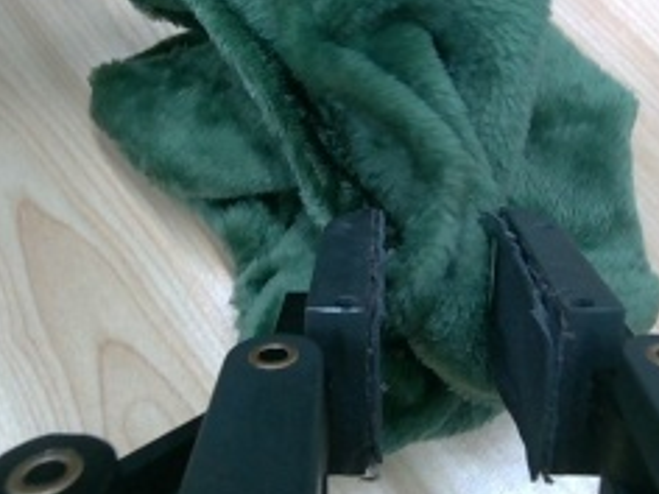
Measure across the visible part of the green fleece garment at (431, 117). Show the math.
Real size ≈ 11.3 cm
Edges: (199, 212), (581, 56)
Size in pixels = √((581 - 199)² + (212 - 56)²) = 413 px
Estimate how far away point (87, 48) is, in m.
0.217
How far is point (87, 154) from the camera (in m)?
0.197
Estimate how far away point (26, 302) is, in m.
0.175
